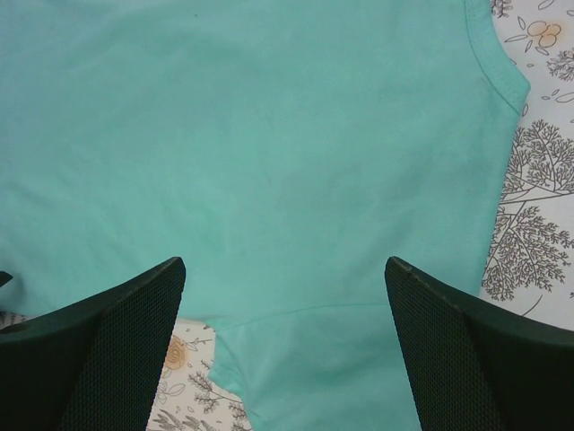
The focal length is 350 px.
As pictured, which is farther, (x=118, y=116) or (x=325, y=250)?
(x=118, y=116)

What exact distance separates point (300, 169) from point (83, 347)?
0.20 meters

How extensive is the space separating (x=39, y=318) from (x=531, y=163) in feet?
0.79

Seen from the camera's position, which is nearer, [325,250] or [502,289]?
[502,289]

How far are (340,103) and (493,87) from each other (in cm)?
9.6

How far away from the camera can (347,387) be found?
242mm

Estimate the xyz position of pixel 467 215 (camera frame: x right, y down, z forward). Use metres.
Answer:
(0.111, -0.003, 0.216)

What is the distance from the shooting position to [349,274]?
0.24m

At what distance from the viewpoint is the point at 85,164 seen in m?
0.36

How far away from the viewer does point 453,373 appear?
0.09m

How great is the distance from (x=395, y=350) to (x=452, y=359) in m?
0.15

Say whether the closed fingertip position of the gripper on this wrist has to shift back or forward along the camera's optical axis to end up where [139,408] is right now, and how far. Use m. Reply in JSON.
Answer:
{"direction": "back", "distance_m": 0.045}

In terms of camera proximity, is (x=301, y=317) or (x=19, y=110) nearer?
(x=301, y=317)

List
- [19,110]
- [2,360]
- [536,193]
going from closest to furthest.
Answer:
[2,360], [536,193], [19,110]

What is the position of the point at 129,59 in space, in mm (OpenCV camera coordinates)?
(-155, -157, 343)

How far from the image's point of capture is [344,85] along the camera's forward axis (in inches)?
9.89

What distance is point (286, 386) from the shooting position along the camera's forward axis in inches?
10.27

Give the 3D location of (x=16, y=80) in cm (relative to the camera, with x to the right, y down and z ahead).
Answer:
(-32.9, -16.9, 42.3)

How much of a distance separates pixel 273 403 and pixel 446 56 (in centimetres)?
27.1

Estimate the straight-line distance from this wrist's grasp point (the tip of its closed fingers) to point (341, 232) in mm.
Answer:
107

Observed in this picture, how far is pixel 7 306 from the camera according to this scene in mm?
411

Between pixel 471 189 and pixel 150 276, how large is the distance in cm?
19.0

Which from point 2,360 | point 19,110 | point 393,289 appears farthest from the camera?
point 19,110

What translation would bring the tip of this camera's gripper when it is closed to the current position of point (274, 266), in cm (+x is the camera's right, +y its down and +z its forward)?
(-0.8, 1.6, 12.0)

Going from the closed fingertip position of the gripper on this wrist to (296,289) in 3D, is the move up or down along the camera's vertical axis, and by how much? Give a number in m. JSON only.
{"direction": "down", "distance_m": 0.033}

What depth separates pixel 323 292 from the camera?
25.2 centimetres

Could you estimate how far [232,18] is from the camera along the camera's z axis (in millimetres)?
294
